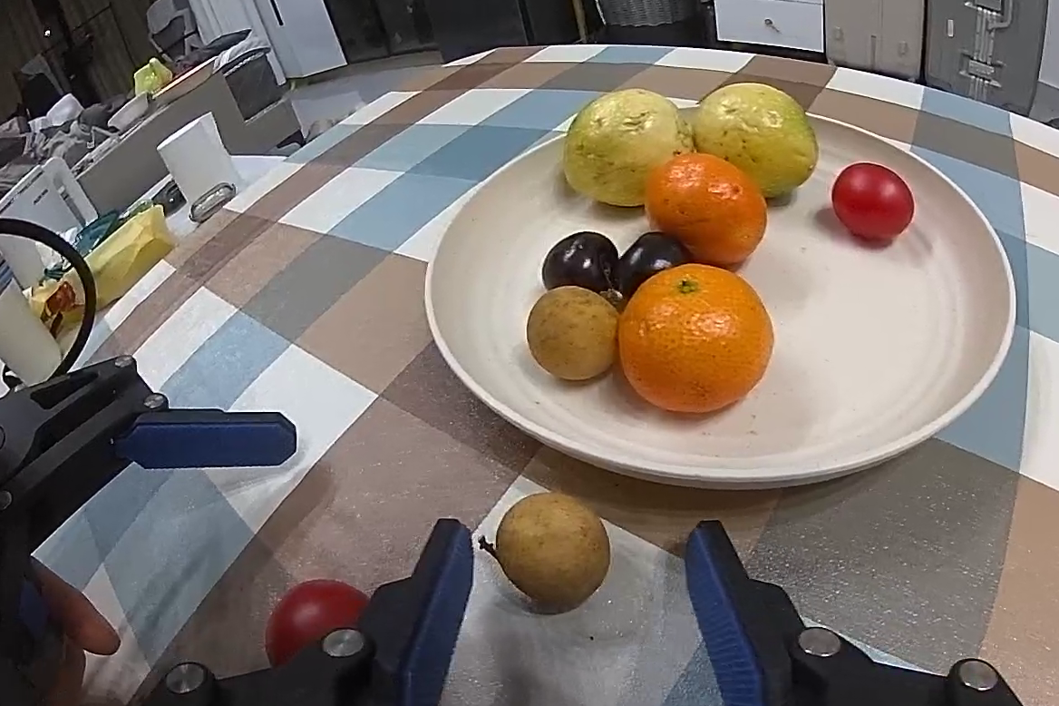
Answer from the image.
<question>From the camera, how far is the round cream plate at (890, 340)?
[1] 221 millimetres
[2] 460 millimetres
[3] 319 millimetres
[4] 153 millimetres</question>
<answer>[4] 153 millimetres</answer>
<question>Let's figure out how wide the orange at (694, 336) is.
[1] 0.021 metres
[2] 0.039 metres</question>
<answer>[2] 0.039 metres</answer>
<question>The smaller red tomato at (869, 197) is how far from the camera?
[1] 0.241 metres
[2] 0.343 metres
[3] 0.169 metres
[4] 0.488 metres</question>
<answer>[3] 0.169 metres</answer>
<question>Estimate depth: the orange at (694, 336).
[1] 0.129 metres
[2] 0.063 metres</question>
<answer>[1] 0.129 metres</answer>
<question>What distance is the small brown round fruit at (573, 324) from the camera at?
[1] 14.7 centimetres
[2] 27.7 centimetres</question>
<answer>[1] 14.7 centimetres</answer>
